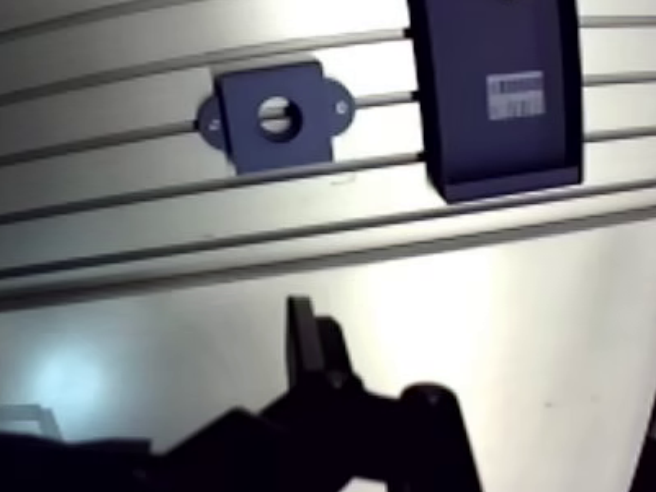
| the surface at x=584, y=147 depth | 0.480 metres |
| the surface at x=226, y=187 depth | 0.496 metres |
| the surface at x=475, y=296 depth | 0.547 metres |
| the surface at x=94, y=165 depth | 0.471 metres |
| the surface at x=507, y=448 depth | 0.626 metres |
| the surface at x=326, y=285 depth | 0.521 metres |
